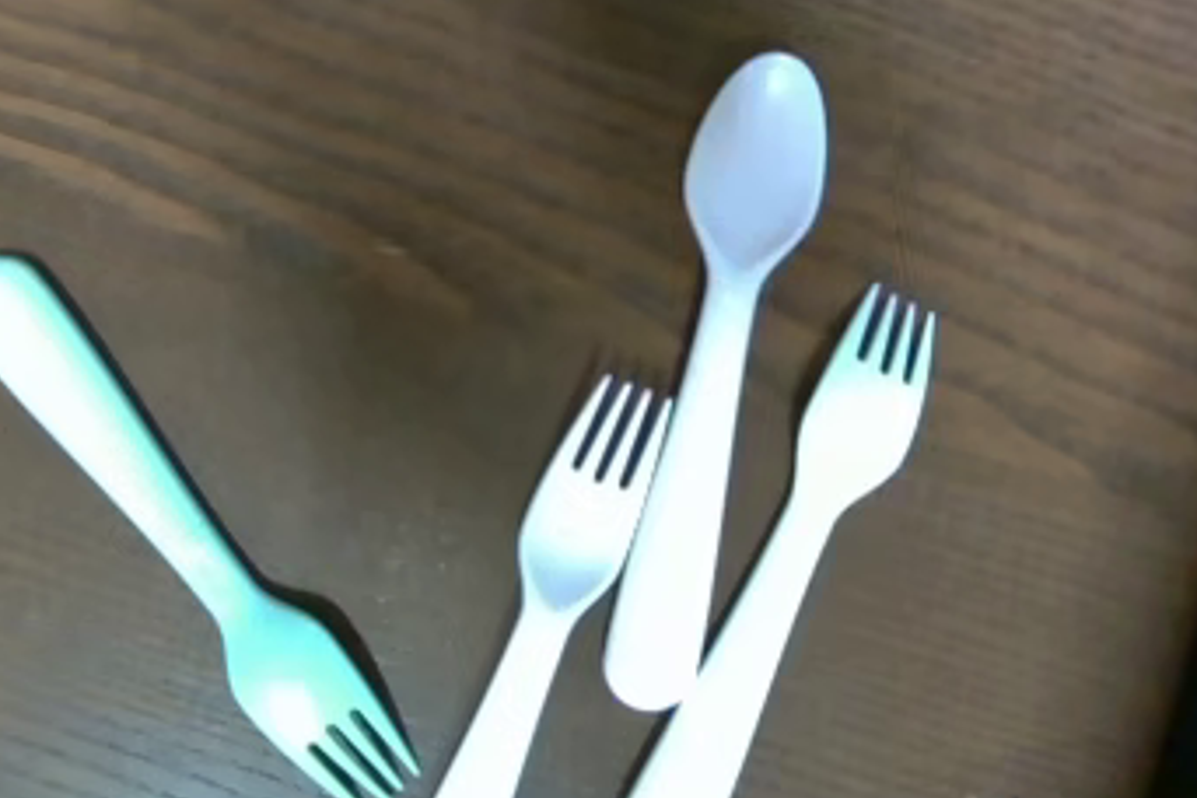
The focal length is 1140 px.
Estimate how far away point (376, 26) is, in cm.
28.3
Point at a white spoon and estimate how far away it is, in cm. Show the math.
Location: (761, 138)
Opposite edges: (623, 702), (785, 53)
Size in the image = sqrt((785 - 623)^2 + (702 - 53)^2) = 669 px
Actual size ≈ 15.9 cm
Depth = focal length * actual size / size in the image = 1140 * 15.9 / 669 = 27.1 cm
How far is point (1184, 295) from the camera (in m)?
0.286
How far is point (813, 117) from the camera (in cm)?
27.1
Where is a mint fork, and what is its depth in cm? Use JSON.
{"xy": [299, 687], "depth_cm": 25.8}
